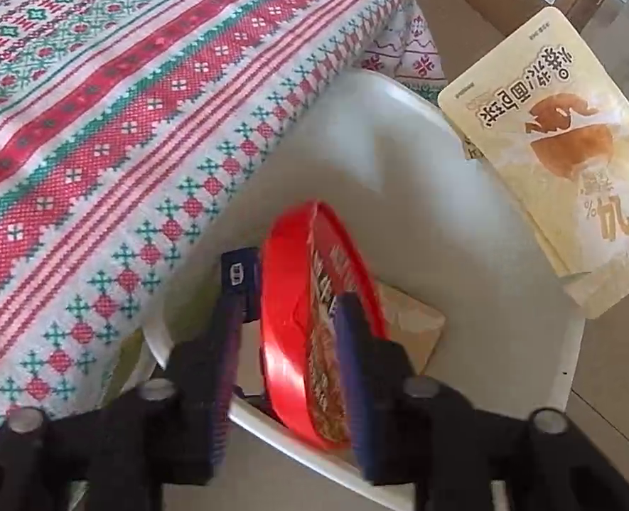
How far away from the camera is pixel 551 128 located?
0.648ft

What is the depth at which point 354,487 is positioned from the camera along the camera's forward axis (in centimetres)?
16.5

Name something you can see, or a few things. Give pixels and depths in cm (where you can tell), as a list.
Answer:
- bench (35, 119): 13.7 cm
- white bin (419, 148): 29.1 cm
- pouch (569, 163): 19.4 cm
- red noodle-cup lid (305, 318)

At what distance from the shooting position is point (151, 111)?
5.99 inches

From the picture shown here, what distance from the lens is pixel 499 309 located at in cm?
33.6

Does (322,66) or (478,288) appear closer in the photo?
(322,66)

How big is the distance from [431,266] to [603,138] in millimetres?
203

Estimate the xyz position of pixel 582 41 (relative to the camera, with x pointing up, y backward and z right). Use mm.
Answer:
(110, -185, 150)

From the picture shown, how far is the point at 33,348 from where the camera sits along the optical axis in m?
0.107

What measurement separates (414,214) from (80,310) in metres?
0.272

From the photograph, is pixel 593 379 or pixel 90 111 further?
pixel 593 379

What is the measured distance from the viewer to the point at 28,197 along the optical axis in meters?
0.124

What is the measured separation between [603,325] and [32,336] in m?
0.747

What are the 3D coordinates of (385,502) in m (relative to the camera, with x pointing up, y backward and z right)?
(-0.107, -0.165, 0.032)

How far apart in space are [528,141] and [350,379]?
0.169 meters

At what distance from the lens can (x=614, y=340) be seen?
59.3cm

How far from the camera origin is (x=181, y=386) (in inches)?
3.24

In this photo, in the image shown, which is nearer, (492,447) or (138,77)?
(492,447)
